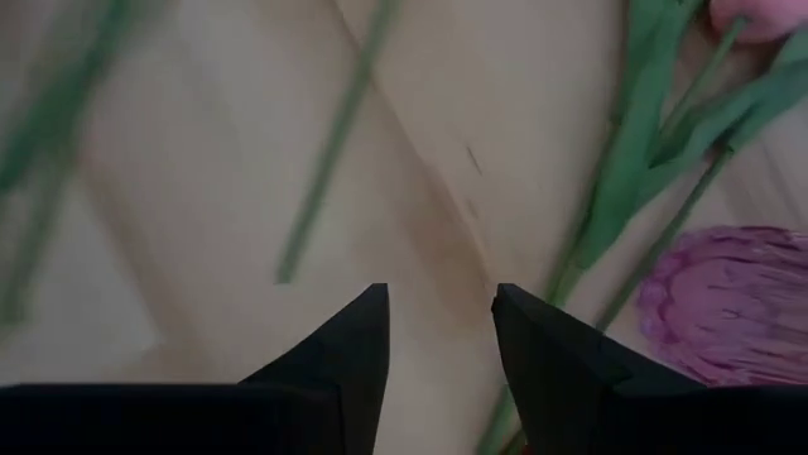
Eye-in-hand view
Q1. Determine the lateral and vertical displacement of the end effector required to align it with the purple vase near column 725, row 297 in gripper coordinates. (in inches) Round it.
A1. 5 in to the right, then 1 in down

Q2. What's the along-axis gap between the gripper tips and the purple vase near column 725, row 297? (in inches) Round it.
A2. Approx. 2 in

